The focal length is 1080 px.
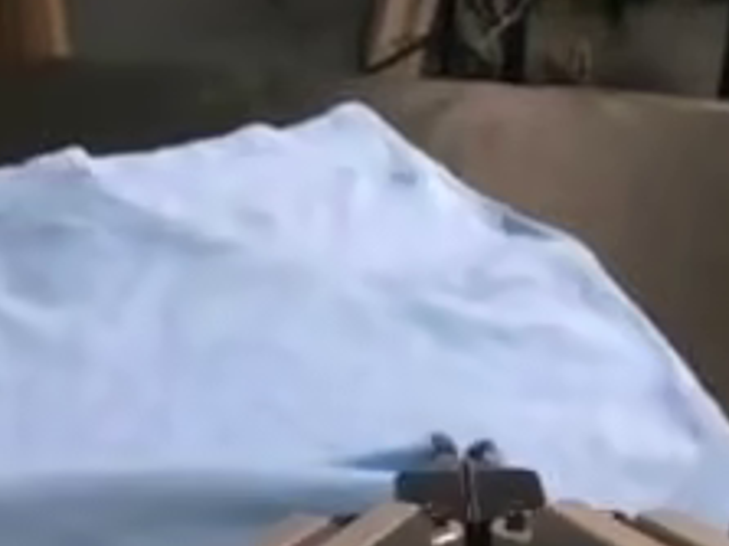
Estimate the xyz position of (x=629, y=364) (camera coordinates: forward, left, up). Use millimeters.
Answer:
(354, -88, -30)

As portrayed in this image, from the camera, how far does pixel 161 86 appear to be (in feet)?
1.769

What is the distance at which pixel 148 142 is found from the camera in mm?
489

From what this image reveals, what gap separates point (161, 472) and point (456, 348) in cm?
10.8

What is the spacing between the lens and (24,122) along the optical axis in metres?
0.500

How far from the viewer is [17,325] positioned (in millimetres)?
363

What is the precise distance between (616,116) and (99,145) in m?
0.250

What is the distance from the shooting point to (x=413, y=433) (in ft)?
1.062

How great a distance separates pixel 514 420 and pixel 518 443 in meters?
0.012

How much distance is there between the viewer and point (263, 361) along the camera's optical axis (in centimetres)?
35.2

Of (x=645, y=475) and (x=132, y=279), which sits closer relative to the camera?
(x=645, y=475)

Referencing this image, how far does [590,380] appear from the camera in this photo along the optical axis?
13.67 inches

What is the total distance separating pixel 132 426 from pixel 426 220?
0.159 metres

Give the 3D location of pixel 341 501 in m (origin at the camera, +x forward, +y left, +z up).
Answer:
(0.299, 0.006, -0.062)

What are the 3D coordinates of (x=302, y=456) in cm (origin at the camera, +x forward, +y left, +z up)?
(31.4, 1.8, -5.2)

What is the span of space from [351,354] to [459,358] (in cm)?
3.6

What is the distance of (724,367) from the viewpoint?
0.358 meters

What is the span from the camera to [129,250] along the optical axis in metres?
0.406

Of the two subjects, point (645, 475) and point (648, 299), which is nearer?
point (645, 475)

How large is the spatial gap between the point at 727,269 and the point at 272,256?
17.5 centimetres
